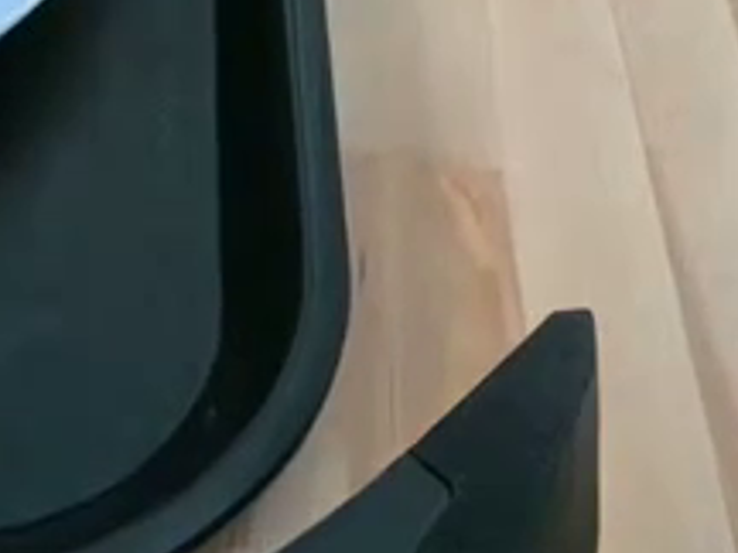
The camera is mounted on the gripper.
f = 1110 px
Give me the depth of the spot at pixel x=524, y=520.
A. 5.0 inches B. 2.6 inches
B
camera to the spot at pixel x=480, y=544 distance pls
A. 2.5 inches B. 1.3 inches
A
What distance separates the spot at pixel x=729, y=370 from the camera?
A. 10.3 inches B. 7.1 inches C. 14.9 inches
A
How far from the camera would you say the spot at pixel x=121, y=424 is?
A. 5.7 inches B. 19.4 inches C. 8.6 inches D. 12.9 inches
C
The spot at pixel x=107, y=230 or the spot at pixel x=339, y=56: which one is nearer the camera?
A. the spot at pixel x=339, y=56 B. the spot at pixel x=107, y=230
B
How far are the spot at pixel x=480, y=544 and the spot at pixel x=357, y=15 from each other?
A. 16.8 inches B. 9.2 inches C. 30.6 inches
B
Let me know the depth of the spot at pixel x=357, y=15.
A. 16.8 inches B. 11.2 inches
B
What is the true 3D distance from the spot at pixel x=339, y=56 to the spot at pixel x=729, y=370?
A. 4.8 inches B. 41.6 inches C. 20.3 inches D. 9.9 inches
A
